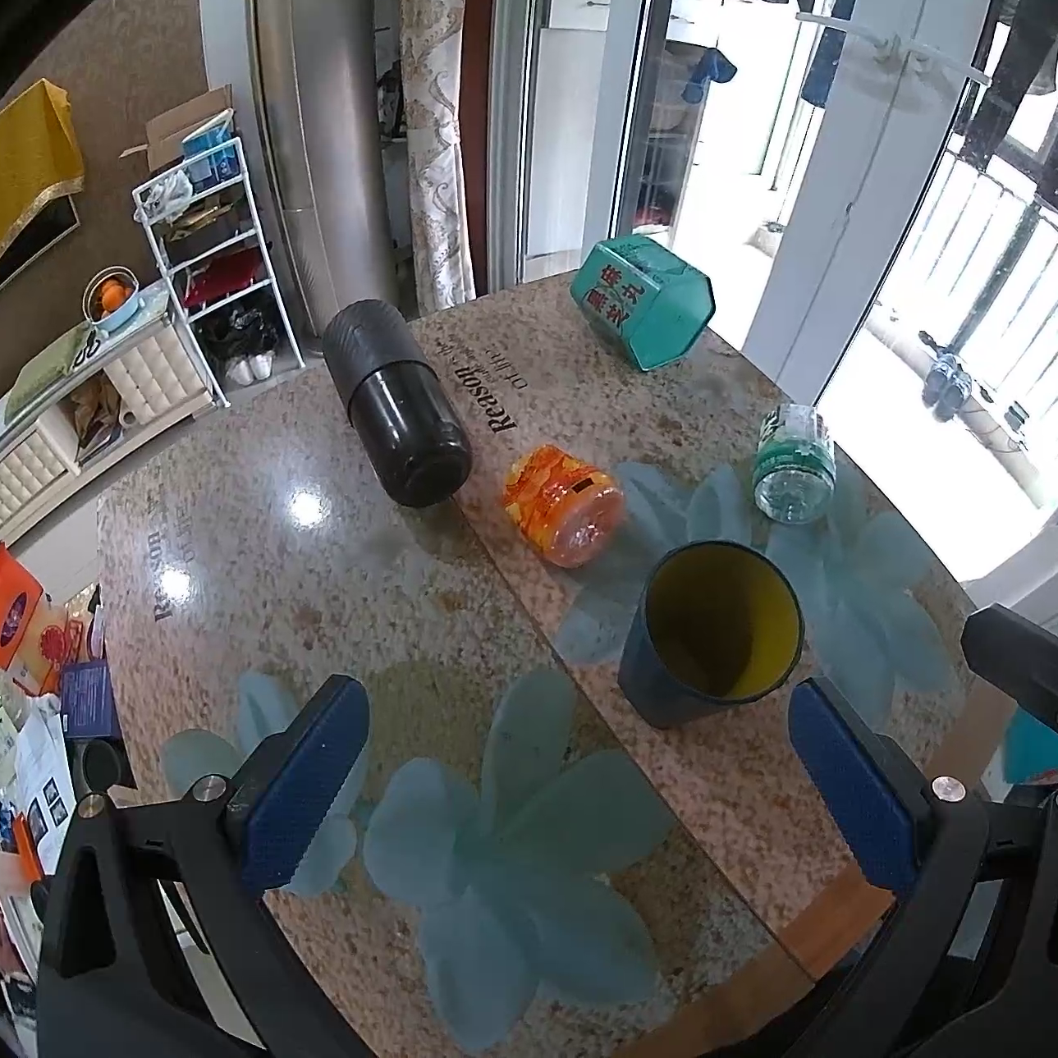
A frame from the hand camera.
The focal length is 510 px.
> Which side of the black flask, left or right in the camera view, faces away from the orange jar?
left
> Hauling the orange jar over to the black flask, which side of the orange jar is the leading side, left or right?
left
